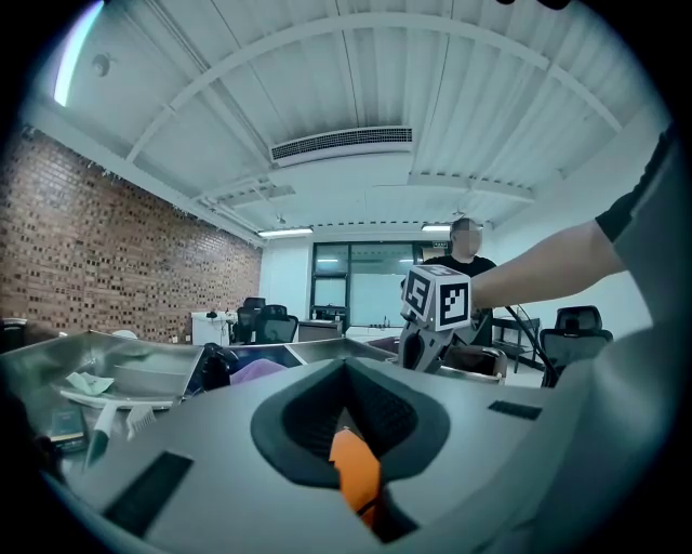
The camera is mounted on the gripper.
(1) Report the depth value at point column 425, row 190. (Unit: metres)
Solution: ~2.846 m.
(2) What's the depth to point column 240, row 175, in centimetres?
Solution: ~241.9 cm.
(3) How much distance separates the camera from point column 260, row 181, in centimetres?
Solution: ~240.3 cm.
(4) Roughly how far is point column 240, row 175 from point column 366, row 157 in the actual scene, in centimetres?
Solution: ~232.8 cm.
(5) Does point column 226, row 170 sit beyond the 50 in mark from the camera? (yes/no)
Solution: Yes.
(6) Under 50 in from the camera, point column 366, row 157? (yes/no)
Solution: No.
